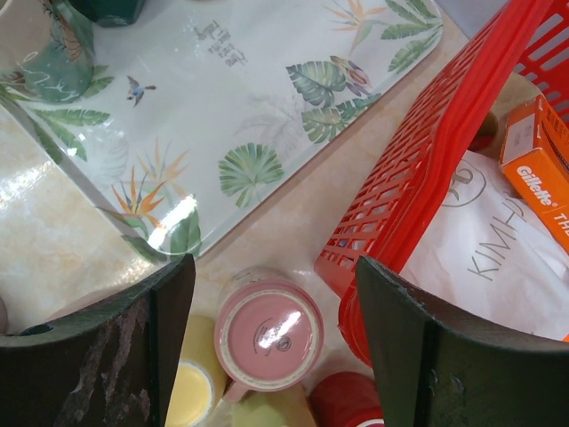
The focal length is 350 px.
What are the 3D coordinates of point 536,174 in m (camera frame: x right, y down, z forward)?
(0.146, -0.024, 0.200)

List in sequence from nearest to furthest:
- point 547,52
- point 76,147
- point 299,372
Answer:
1. point 299,372
2. point 547,52
3. point 76,147

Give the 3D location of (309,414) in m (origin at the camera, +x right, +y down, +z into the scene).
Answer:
(0.022, 0.172, 0.300)

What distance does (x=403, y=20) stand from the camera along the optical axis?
1.386ft

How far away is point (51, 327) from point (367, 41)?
0.436 meters

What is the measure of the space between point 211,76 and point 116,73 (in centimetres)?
9.8

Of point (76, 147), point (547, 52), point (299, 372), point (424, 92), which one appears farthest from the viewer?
point (424, 92)

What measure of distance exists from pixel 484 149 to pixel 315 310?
19.2 centimetres

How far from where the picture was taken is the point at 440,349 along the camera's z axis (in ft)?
0.239

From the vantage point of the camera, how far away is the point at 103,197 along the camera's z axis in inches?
14.06

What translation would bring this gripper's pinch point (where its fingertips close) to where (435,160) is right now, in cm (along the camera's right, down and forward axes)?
(7.3, -4.6, 1.1)

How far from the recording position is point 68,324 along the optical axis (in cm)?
7.7

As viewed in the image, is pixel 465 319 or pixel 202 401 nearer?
pixel 465 319

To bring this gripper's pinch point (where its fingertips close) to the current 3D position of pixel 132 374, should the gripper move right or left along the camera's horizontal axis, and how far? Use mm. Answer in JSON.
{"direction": "left", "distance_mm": 34}

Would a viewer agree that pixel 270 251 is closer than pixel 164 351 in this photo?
No

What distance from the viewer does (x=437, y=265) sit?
0.715 ft

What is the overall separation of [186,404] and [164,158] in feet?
0.772

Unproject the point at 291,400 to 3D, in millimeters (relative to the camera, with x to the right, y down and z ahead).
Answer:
(6, 164, 309)

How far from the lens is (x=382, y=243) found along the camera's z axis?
160 millimetres

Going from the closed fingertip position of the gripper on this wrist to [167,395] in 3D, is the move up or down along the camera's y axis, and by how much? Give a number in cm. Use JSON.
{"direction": "down", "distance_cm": 3.8}

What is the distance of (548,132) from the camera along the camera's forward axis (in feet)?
0.753

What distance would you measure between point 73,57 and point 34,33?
5.9 centimetres

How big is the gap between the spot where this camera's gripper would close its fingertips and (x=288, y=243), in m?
0.240

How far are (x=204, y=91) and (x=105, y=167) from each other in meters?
0.132

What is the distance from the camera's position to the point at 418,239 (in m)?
0.154

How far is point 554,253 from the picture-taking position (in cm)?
20.9

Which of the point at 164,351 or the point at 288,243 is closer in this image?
the point at 164,351
